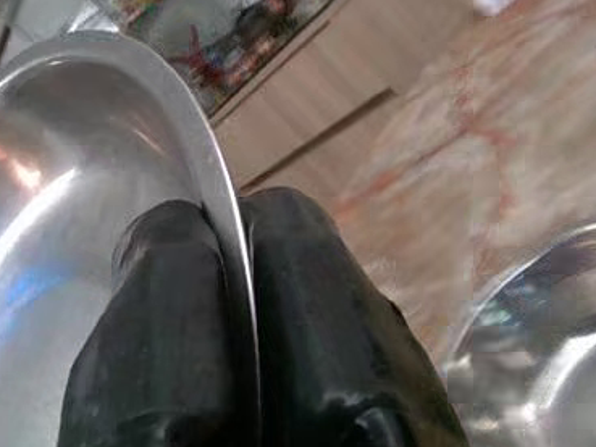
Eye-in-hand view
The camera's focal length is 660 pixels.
Tell which is farther away: the small steel bowl at (x=595, y=354) or the point at (x=231, y=207). Tell me briefly. The small steel bowl at (x=595, y=354), I'd say.
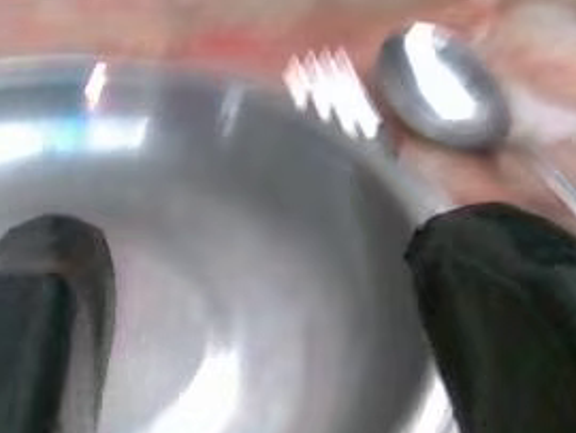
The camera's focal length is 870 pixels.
Tell which is farther away: the point at (x=540, y=297) or the point at (x=421, y=35). Tell me briefly. The point at (x=421, y=35), I'd say.
